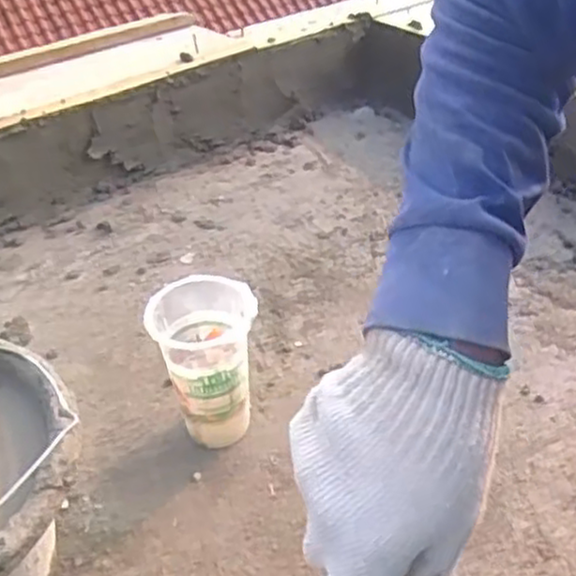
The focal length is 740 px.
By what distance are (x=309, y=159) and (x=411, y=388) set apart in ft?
2.57

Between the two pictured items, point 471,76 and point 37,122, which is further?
point 37,122

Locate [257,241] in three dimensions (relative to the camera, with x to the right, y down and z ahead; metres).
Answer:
(-0.039, -0.060, 0.947)

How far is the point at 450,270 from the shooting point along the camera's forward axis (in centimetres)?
36.0

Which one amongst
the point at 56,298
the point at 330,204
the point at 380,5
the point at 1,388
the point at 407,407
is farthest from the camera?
the point at 380,5

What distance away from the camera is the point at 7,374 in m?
0.58

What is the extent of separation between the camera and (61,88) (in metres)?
1.07

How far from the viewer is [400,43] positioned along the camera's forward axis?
1.20m

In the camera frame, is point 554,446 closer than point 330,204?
Yes

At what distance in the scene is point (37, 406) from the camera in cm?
55.3

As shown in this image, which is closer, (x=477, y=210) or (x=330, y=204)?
(x=477, y=210)

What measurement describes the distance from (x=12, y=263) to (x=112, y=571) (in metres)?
0.44

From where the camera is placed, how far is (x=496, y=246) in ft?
1.20

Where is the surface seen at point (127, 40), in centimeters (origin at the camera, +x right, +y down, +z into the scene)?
(-24.5, -37.7, 111.9)

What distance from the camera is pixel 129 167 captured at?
1.03m

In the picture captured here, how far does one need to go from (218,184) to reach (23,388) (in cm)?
54.4

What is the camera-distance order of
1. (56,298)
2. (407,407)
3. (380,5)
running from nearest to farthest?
(407,407), (56,298), (380,5)

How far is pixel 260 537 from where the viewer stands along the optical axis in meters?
0.64

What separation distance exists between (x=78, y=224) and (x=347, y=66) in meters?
0.51

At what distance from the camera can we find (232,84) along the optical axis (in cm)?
106.8

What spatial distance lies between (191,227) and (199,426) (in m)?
0.36

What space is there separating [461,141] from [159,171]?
0.74 metres

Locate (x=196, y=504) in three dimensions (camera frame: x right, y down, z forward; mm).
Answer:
(-81, 192, 662)
